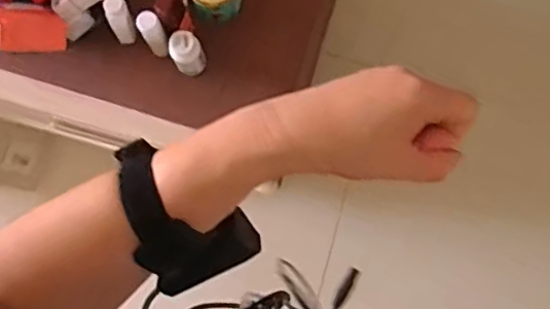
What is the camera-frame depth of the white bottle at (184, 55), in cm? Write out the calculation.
Edges: (186, 30), (186, 75)
Real span across the line of sight ≈ 7.3 cm
Span in pixels = 75 - 30 = 45 px
Focal length ≈ 600 px
Depth = focal length × real span / span in pixels = 600 × 7.3 / 45 = 97.3 cm
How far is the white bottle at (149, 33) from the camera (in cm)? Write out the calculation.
Edges: (141, 11), (165, 57)
Real span across the line of sight ≈ 8.2 cm
Span in pixels = √((165 - 141)² + (57 - 11)²) = 52 px
Depth = focal length × real span / span in pixels = 600 × 8.2 / 52 = 94.6 cm
